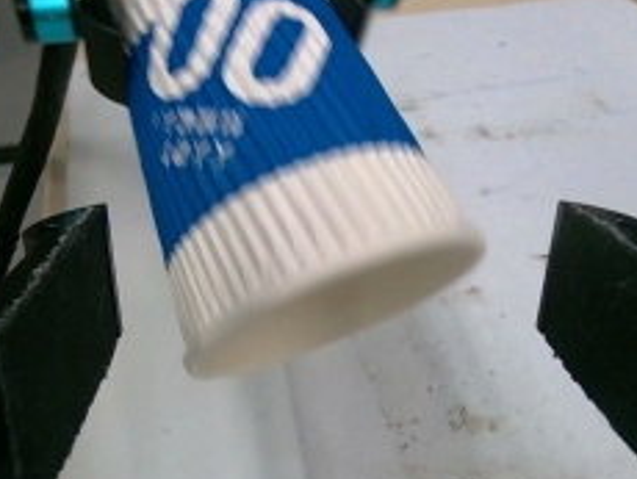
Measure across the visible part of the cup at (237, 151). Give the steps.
True size ≈ 5.5 cm
Edges: (146, 172), (397, 116)
Size in the image = √((397 - 146)² + (172 - 116)²) = 257 px
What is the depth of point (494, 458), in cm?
25.1
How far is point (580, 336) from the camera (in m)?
0.099
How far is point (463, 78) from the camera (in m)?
0.462
